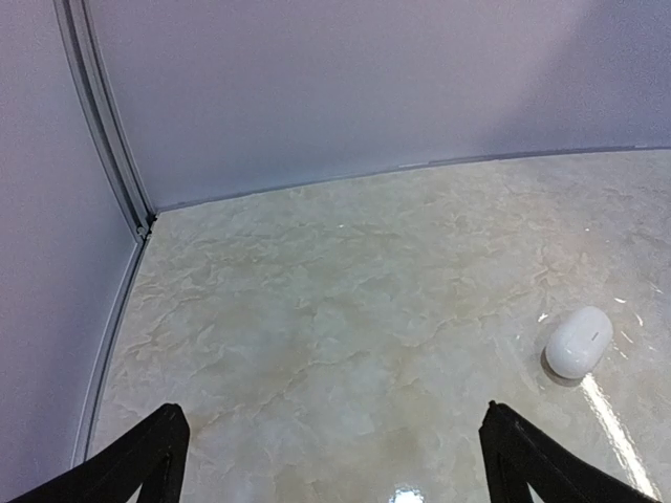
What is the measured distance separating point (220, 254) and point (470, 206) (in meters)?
0.266

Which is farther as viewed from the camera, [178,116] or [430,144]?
[430,144]

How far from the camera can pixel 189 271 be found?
32.5cm

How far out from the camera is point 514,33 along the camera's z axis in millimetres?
378

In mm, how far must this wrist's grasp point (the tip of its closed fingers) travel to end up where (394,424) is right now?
123

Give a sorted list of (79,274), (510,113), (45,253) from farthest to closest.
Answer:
(510,113), (79,274), (45,253)

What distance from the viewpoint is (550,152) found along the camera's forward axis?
0.496 metres

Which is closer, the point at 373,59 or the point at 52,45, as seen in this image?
the point at 52,45

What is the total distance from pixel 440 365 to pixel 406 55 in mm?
353

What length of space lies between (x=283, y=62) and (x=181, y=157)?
17.5cm

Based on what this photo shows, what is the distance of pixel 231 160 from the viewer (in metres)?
0.438

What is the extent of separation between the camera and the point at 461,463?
0.170 meters

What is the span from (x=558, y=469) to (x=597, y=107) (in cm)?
63.6

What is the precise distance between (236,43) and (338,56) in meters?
0.119

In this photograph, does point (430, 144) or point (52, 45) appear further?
point (430, 144)

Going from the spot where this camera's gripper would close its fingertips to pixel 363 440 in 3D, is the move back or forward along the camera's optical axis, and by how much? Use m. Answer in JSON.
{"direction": "forward", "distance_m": 0.098}

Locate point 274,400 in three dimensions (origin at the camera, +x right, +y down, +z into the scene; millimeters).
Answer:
(-38, 101, 216)

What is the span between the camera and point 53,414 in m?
0.200

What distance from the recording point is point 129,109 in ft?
1.199

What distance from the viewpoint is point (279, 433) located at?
198mm

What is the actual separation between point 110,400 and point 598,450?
339mm

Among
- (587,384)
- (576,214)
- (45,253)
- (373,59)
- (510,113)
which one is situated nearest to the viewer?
(587,384)

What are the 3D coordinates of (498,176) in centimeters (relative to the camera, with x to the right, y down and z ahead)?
(21.1, -8.9, 41.4)

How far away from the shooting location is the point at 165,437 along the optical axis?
79 mm

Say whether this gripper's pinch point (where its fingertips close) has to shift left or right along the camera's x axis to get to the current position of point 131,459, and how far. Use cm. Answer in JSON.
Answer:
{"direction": "left", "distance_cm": 4.7}

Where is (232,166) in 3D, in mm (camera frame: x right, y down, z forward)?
(-130, -104, 442)

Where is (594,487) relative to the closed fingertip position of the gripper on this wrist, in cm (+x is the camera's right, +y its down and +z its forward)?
(5.5, -0.2, -4.4)
